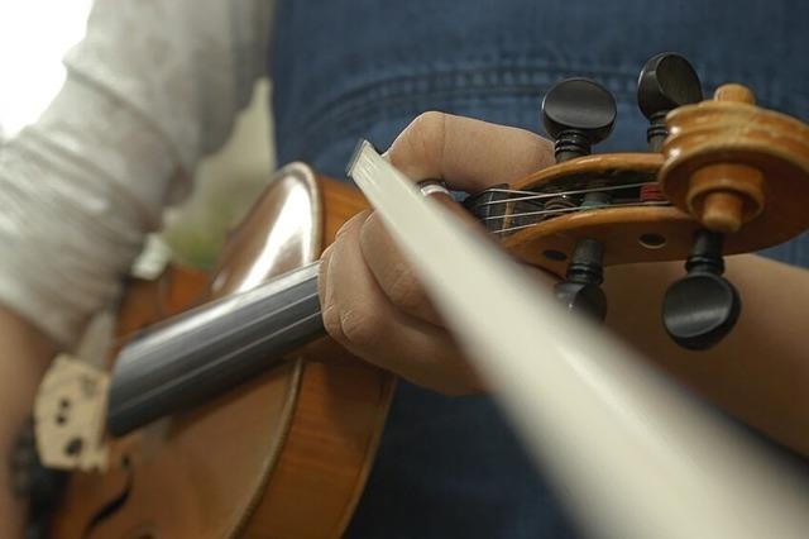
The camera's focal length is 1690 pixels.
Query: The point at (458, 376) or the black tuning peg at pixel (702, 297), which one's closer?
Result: The black tuning peg at pixel (702, 297)
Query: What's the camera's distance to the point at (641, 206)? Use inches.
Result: Approximately 22.0 inches
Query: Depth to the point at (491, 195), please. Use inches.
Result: Approximately 24.2 inches
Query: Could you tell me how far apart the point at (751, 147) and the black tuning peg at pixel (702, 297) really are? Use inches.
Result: Approximately 2.0 inches
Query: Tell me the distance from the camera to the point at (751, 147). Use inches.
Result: Approximately 19.8 inches
